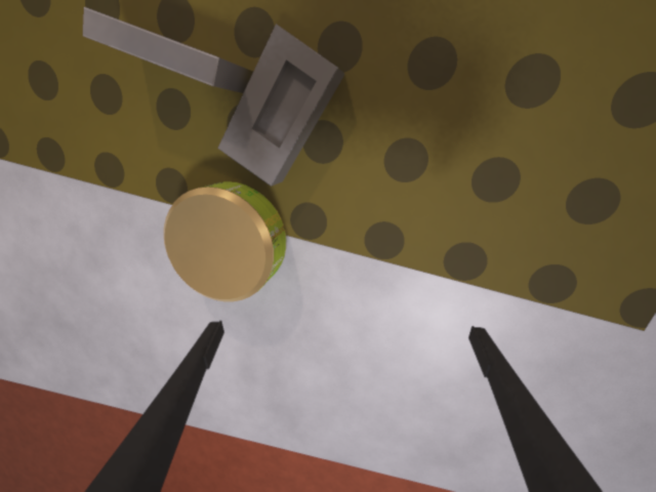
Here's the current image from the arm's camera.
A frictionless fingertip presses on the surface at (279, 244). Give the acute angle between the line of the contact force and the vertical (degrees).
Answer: ~90°
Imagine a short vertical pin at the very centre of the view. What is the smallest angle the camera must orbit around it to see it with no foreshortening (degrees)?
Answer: ~67°
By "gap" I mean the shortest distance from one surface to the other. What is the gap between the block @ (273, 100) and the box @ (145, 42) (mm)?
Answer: ~6 mm
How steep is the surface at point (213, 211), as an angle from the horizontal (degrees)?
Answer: ~0°
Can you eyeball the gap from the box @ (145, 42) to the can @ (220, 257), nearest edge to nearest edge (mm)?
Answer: ~60 mm
